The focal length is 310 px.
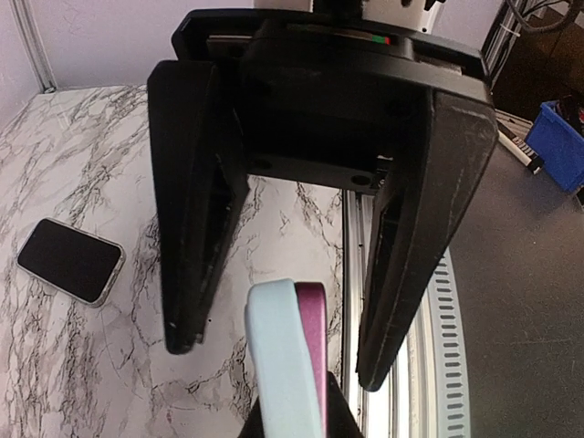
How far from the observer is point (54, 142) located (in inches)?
15.79

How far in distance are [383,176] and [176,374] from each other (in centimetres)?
24.0

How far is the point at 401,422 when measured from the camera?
227 mm

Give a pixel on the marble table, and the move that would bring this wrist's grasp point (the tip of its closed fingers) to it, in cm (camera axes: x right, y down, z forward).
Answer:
(92, 155), offset (-30.9, -15.8, 29.2)

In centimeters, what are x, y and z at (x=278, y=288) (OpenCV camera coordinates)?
(-0.4, 1.4, 6.8)

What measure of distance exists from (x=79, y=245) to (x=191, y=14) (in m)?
0.31

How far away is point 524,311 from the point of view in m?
0.30

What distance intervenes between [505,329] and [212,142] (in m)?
0.36

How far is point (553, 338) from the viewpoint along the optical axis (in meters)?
0.28

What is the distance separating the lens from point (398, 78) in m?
0.07

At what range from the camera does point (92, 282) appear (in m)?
0.27

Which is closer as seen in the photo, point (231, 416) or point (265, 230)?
point (231, 416)

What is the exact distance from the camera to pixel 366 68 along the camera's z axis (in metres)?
0.07

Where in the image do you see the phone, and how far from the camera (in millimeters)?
[69, 261], 275 millimeters

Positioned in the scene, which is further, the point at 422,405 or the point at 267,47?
the point at 422,405

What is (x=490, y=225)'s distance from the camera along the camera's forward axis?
371 millimetres

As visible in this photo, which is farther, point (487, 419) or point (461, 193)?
point (487, 419)

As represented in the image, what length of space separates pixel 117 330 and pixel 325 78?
0.954ft

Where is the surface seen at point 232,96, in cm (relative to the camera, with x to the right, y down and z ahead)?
(-1.9, -3.8, 8.5)
